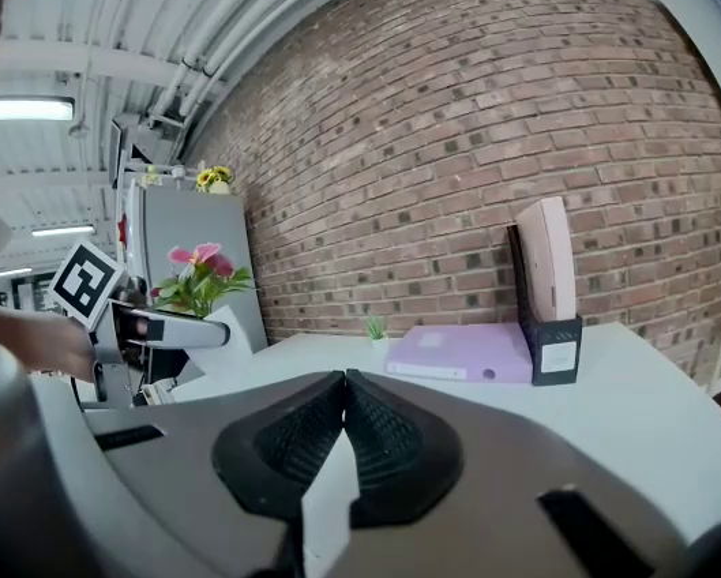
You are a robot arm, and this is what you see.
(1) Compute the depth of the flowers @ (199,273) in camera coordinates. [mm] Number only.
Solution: 194
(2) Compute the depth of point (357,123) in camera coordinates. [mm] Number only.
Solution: 638
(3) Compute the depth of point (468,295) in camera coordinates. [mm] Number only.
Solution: 596
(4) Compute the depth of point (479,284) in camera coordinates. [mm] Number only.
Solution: 574
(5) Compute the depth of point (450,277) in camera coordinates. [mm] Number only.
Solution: 613
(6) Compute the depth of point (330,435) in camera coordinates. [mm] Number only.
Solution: 99
